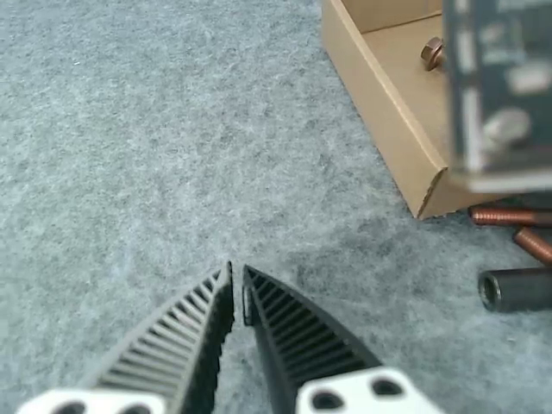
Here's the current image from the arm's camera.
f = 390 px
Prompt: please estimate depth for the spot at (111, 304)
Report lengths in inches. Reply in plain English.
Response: The distance from the camera to the spot at (111, 304) is 7.0 inches.

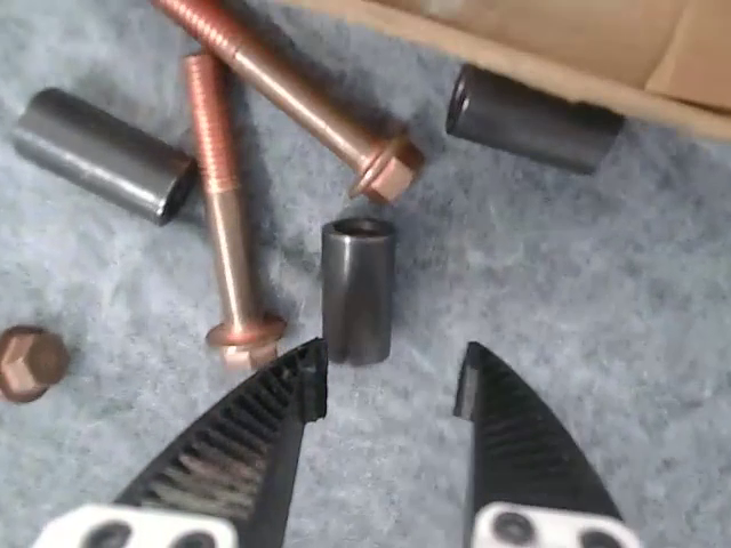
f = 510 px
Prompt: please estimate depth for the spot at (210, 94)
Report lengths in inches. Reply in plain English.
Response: The distance from the camera to the spot at (210, 94) is 4.6 inches.

